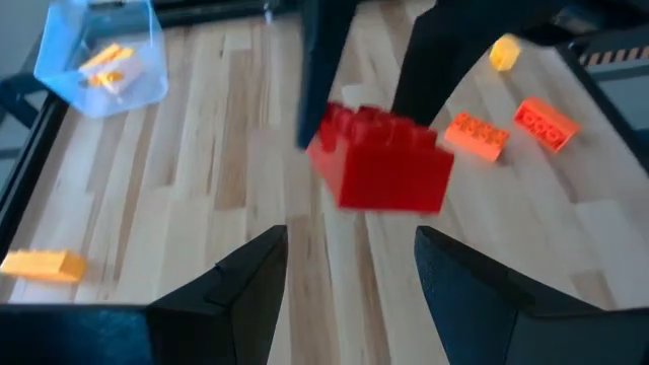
Is the gripper's left side, from the camera's view, the side facing the yellow brick @ (37, 265)?

yes

Suppose a leash fixed at the camera lets a toy go as far as the yellow brick @ (37, 265) at most. Could the toy get to the red block @ (381, 165)?

yes

Reading the scene right to left like a line of text, which comes first, the yellow brick @ (37, 265) or the red block @ (381, 165)?

the red block

A scan reads the image's pixels row by row starting from the bottom. Which does it reach first, the yellow brick @ (37, 265) or the red block @ (381, 165)?

the yellow brick

